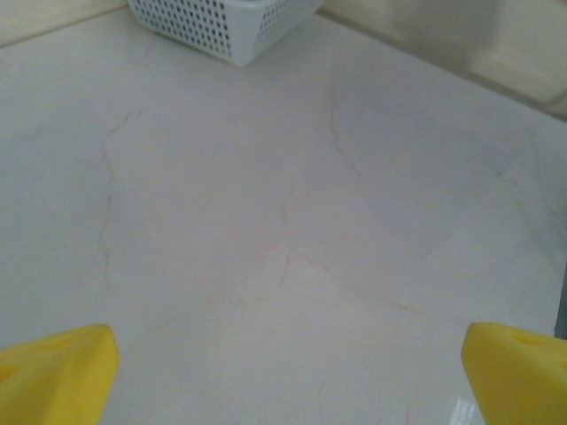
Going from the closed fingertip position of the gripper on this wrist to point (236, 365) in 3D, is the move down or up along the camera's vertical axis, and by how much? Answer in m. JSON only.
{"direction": "down", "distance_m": 0.077}

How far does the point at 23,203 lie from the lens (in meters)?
0.313

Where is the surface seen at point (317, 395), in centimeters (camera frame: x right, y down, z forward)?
(2.4, 13.0, 24.6)

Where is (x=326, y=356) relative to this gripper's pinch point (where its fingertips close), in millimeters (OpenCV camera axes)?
(31, 75, 170)

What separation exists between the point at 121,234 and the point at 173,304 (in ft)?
0.276

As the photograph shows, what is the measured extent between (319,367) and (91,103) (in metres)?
0.381

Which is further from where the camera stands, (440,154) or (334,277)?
(440,154)

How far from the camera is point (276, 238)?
32.5 centimetres

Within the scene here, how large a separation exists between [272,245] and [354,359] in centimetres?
11.8

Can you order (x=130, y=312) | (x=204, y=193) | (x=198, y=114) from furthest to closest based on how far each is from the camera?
(x=198, y=114) > (x=204, y=193) > (x=130, y=312)

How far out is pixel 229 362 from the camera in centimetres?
25.3

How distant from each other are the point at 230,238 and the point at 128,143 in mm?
164

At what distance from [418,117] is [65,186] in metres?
0.430

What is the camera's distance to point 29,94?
40.2 centimetres

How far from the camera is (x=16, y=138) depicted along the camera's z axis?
35.9cm

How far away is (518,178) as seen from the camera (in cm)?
42.2

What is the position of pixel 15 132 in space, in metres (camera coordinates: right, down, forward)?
(-0.283, -0.084, 0.364)

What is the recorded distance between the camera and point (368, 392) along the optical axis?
0.253m

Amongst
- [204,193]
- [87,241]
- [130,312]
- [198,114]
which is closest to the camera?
[130,312]

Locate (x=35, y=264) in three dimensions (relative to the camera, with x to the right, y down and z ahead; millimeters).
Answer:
(-202, 43, 280)

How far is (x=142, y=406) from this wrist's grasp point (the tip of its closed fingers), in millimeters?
191

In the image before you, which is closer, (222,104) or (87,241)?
(87,241)

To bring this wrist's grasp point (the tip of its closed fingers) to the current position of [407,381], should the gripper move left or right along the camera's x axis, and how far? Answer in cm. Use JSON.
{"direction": "right", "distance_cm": 9.2}

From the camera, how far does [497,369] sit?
80 millimetres

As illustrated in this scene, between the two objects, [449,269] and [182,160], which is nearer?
[449,269]

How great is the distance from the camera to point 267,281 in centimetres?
29.7

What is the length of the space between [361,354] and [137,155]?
0.290 meters
